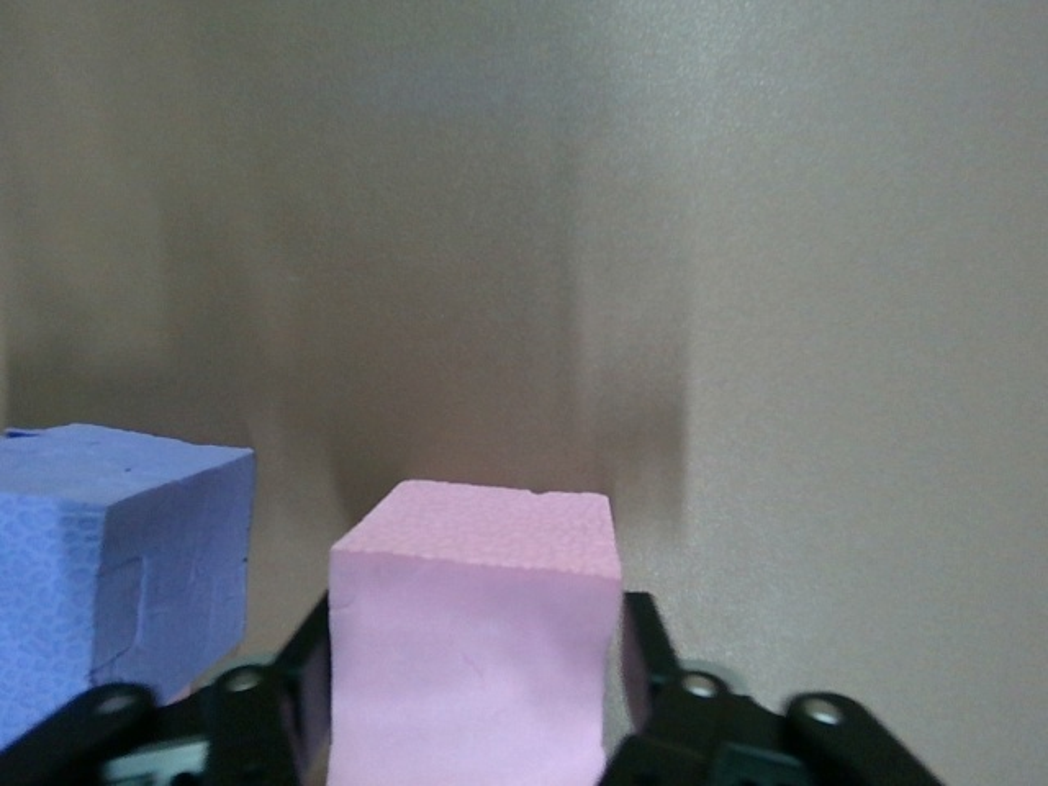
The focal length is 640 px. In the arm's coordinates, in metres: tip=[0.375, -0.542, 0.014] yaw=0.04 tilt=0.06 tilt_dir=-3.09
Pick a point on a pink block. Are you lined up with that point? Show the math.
Pink block: at (475, 593)
Where the gripper would land: (489, 640)
Error right in the image ≈ 0.003 m
Error up in the image ≈ 0.029 m
Image right, in the arm's axes = (cos(yaw), sin(yaw)) = (cos(0.04), sin(0.04)) = (0.999, 0.040)
Image up, in the arm's axes = (-sin(yaw), cos(yaw)) = (-0.040, 0.999)
Move = error right × image right + error up × image up = 0.003 × (0.999, 0.040) + 0.029 × (-0.040, 0.999) = (0.002, 0.029) m
New position = tip + move = (0.375, -0.542) + (0.002, 0.029) = (0.377, -0.513) m
Distance to move = √(0.002² + 0.029²) = 0.029 m
Lined up (within 0.02 m)? 0.029 ≥ 0.02, so no
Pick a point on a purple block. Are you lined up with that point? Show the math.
Purple block: at (125, 524)
Where the gripper would land: (489, 640)
Error right in the image ≈ -0.072 m
Error up in the image ≈ 0.040 m
Image right, in the arm's axes = (cos(yaw), sin(yaw)) = (cos(0.04), sin(0.04)) = (0.999, 0.040)
Image up, in the arm's axes = (-sin(yaw), cos(yaw)) = (-0.040, 0.999)
Move = error right × image right + error up × image up = -0.072 × (0.999, 0.040) + 0.040 × (-0.040, 0.999) = (-0.074, 0.037) m
New position = tip + move = (0.375, -0.542) + (-0.074, 0.037) = (0.301, -0.505) m
Distance to move = √((-0.074)² + 0.037²) = 0.083 m
Lined up (within 0.02 m)? 0.083 ≥ 0.02, so no
